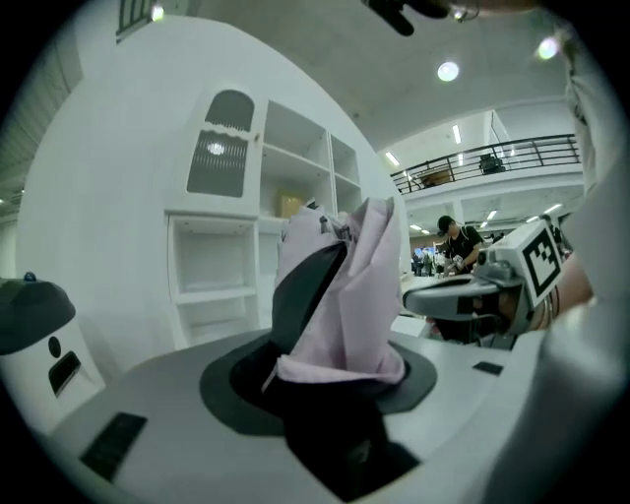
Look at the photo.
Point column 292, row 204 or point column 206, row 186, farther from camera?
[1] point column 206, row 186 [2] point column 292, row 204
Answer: 2
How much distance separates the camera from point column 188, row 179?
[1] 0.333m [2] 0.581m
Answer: 1
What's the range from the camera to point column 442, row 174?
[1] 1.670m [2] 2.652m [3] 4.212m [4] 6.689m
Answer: 2
